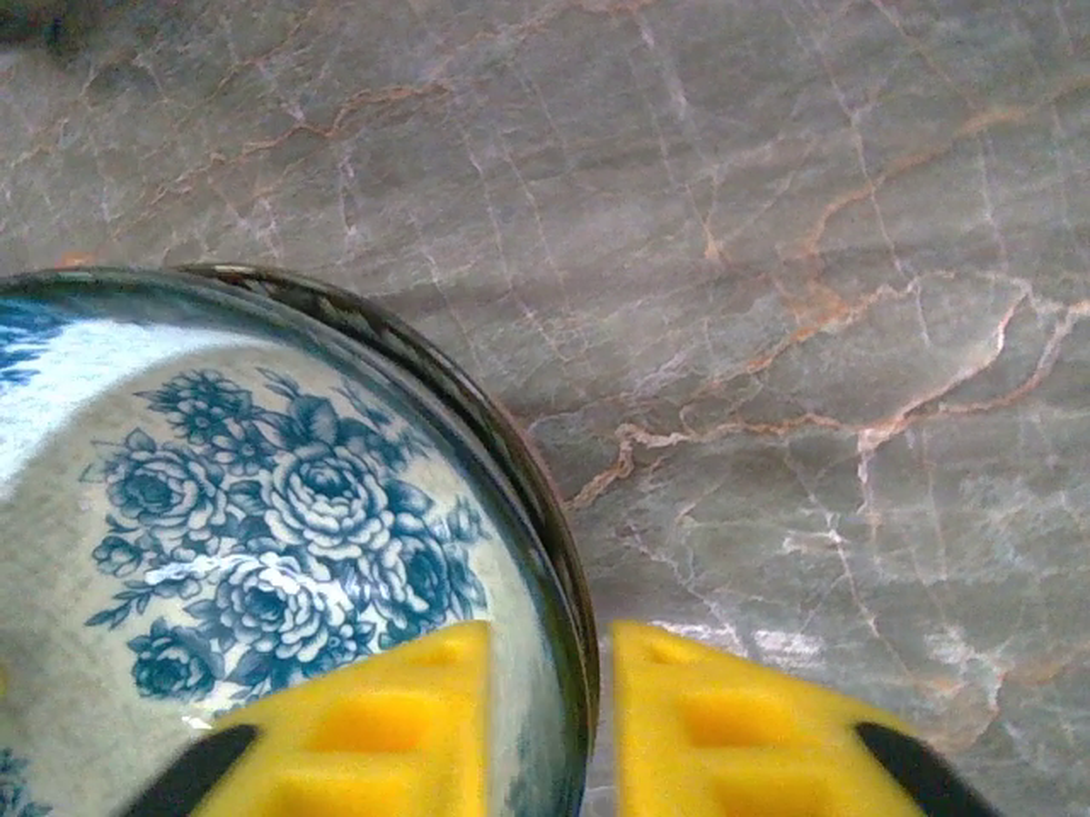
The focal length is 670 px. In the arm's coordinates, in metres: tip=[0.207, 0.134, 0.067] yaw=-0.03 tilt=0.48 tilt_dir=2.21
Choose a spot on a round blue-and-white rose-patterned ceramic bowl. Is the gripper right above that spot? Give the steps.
Round blue-and-white rose-patterned ceramic bowl: at (259, 489)
Spot straight below the gripper: (630, 544)
Offset right in the image: about -0.069 m
Offset up in the image: about 0.014 m
Image right, in the arm's axes = (cos(yaw), sin(yaw)) = (cos(-0.03), sin(-0.03)) = (1.000, -0.030)
Image up, in the arm's axes = (-sin(yaw), cos(yaw)) = (0.030, 1.000)
Move = offset right * image right + offset up * image up = -0.069 * (1.000, -0.030) + 0.014 * (0.030, 1.000) = (-0.069, 0.016) m
New position = tip + move = (0.207, 0.134) + (-0.069, 0.016) = (0.138, 0.150) m
Length of the move = sqrt((-0.069)^2 + 0.016^2) = 0.071 m
Lined up (within 0.02 m)? 0.071 >= 0.02, so no
